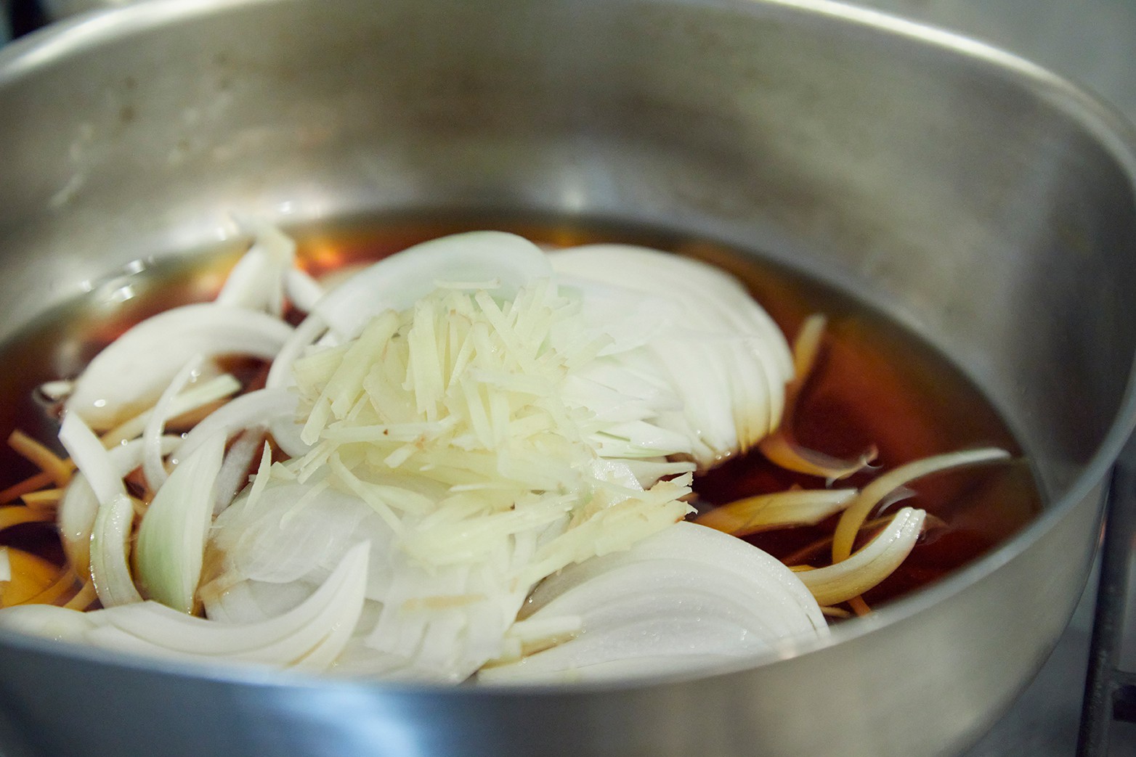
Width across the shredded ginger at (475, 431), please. 6.1 centimetres
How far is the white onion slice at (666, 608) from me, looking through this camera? 29.2 centimetres
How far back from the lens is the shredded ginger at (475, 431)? 29.7 centimetres
